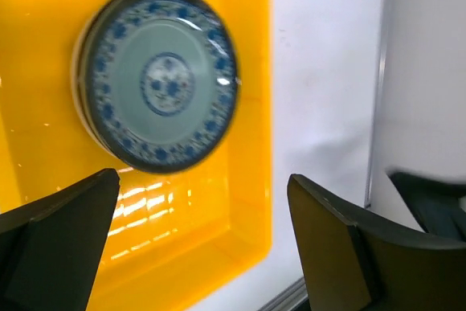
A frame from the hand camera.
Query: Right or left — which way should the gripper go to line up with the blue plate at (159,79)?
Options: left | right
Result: left
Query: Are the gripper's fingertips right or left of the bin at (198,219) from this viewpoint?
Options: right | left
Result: right
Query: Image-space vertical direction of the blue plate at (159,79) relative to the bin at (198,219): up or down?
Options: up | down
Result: up
